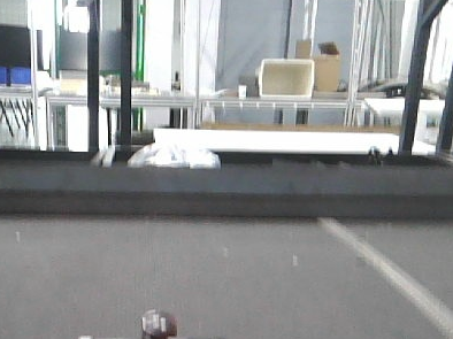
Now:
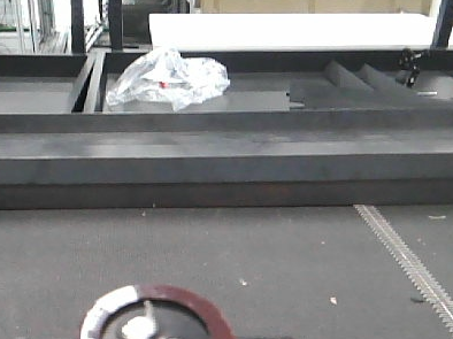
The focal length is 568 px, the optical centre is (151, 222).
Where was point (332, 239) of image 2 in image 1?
[299, 233]
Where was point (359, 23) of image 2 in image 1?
[336, 136]
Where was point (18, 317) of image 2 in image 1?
[48, 262]
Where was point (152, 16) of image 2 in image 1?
[156, 130]
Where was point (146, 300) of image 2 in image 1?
moved
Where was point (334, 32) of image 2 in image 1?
[313, 141]
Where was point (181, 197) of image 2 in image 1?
[177, 206]
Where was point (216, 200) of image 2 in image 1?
[206, 210]
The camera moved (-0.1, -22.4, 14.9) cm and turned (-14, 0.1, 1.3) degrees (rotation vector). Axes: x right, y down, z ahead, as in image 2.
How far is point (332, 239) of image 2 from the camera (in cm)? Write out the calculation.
In image 1: (299, 233)
Lens distortion: small
With the camera's turn undone = (299, 233) rotated by (14, -0.1, -1.3) degrees = (300, 89)
Disparity in y = 89 - 239 = -150 px
Pixels from centre = 89 - 222 = -133 px
Depth = (focal length × move down - pixels from centre × move ahead) / disparity = (568 × (-22.4) - (-133) × 14.9) / (-150) = (-12723.2 - (-1981.7)) / (-150) = -10741.5 / (-150) = 71.6 cm
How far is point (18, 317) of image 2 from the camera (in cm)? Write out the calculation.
In image 1: (48, 262)
Lens distortion: small
With the camera's turn undone = (48, 262) rotated by (14, -0.1, -1.3) degrees = (45, 125)
Disparity in y = 125 - 317 = -192 px
Pixels from centre = 125 - 222 = -97 px
Depth = (focal length × move down - pixels from centre × move ahead) / disparity = (568 × (-22.4) - (-97) × 14.9) / (-192) = (-12723.2 - (-1445.3)) / (-192) = -11277.9 / (-192) = 58.7 cm
